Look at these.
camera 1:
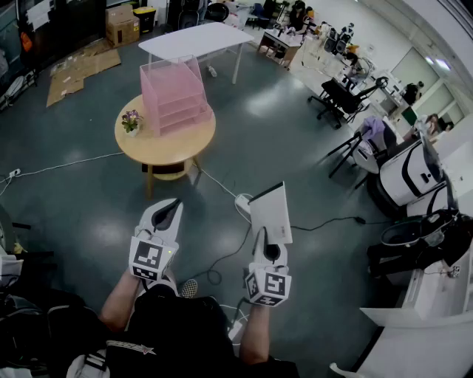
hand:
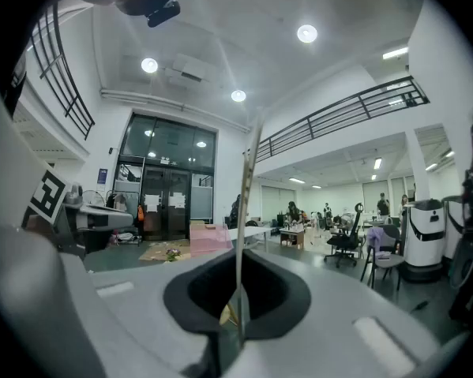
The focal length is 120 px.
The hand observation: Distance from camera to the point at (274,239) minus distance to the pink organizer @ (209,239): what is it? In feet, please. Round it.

11 feet

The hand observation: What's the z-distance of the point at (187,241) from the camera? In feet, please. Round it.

12 feet

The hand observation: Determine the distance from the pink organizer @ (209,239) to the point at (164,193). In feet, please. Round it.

13 feet

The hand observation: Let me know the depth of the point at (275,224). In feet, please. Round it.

19 feet

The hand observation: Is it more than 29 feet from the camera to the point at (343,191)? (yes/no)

no

